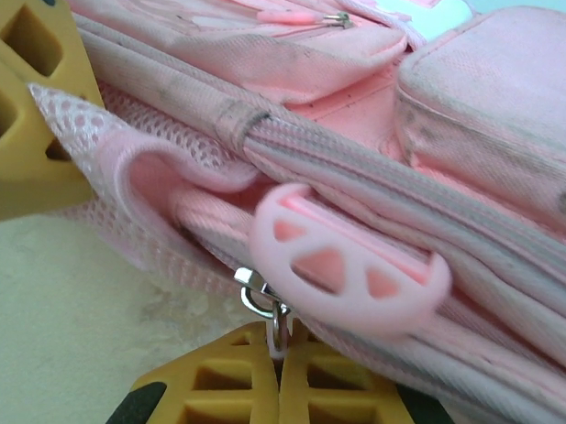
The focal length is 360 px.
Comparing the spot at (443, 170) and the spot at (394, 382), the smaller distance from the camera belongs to the spot at (394, 382).
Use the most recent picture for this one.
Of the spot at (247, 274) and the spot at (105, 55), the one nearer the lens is the spot at (247, 274).
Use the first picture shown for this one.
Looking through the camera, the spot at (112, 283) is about 17.7 cm away.
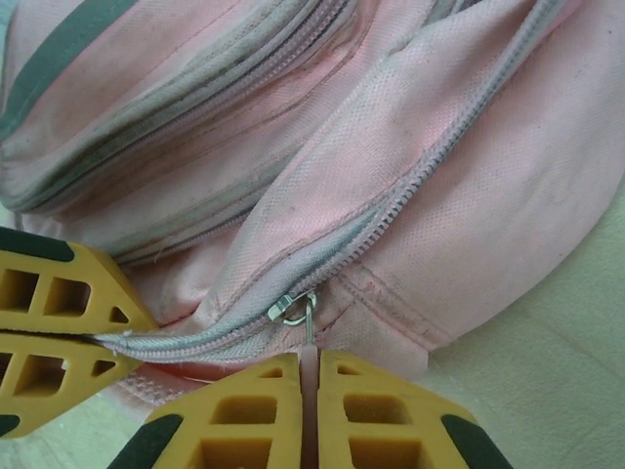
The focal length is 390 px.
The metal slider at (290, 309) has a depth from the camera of 9.3 cm.
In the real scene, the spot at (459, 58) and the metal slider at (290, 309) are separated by 6.9 cm, point to point.
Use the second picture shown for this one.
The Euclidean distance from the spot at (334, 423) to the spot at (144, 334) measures 7.7 cm.
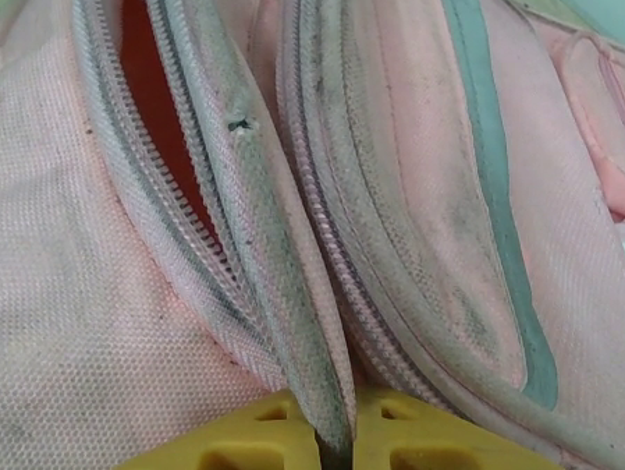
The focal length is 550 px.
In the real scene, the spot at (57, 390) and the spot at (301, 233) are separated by 4.3 cm, point to point.
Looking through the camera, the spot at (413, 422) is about 7.8 cm away.
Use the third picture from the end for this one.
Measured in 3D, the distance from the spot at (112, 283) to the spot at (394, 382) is 15.5 cm.
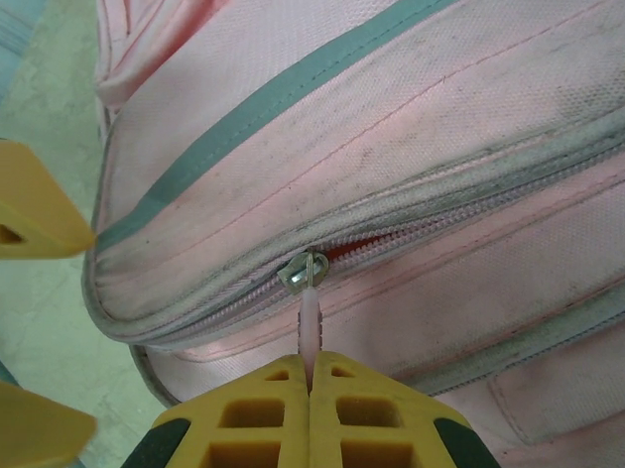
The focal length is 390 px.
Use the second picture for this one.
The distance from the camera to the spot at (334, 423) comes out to 6.2 cm.
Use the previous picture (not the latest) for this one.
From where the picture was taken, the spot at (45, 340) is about 8.7 cm away.
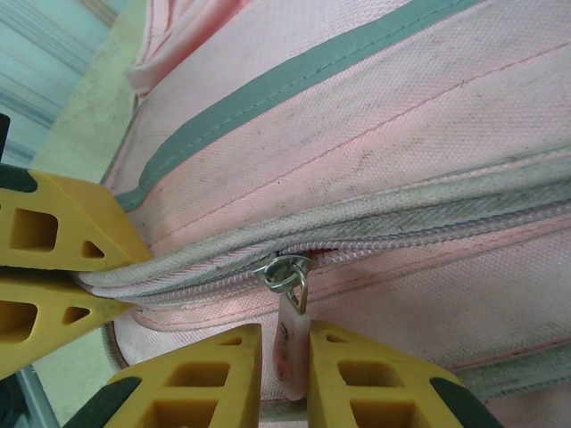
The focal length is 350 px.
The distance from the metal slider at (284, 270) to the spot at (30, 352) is 7.4 cm.
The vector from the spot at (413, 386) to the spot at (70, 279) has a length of 9.7 cm.
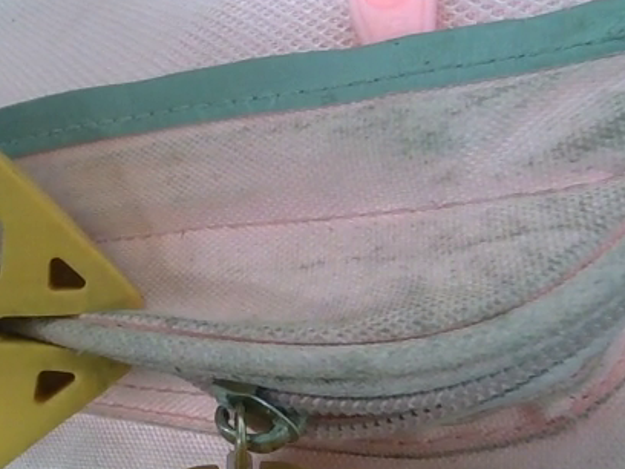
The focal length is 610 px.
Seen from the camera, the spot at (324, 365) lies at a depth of 8.0 cm.
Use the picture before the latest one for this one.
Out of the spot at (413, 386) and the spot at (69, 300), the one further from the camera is the spot at (69, 300).
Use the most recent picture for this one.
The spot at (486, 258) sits 8.6 cm from the camera.
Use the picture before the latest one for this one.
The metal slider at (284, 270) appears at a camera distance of 8.4 cm.
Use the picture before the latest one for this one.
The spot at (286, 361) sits 8.1 cm from the camera.
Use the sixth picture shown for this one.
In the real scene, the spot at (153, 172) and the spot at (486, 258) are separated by 5.6 cm, point to point.
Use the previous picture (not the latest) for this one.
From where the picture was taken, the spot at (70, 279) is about 10.4 cm away.
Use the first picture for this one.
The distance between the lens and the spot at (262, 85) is 10.3 cm.
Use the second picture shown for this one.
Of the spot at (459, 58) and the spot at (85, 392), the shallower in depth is the spot at (459, 58).
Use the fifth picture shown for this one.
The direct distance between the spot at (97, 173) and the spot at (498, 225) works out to 46.0 cm.
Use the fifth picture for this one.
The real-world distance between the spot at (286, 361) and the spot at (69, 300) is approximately 6.4 cm.
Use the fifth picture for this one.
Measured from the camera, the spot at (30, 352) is 9.5 cm away.
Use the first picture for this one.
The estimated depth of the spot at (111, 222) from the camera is 8.4 cm.
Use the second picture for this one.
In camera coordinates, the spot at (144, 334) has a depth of 11.6 cm.
